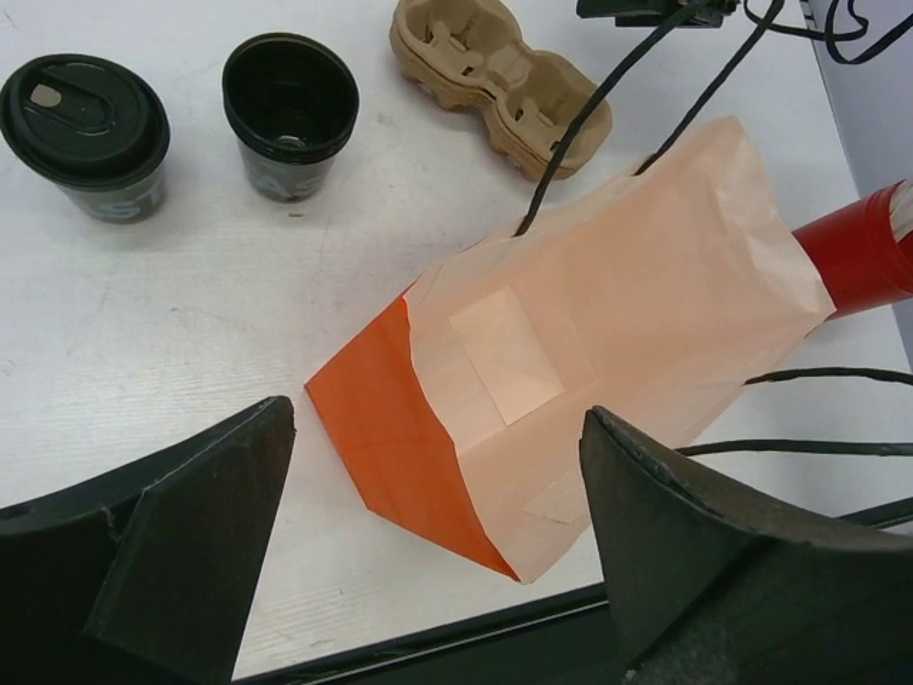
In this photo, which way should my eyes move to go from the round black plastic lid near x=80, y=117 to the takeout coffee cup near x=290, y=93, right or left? right
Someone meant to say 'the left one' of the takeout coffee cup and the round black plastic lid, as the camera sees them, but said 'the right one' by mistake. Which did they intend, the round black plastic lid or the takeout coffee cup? the round black plastic lid
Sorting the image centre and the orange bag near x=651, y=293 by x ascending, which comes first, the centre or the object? the centre
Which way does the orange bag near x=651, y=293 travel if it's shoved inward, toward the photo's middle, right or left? left
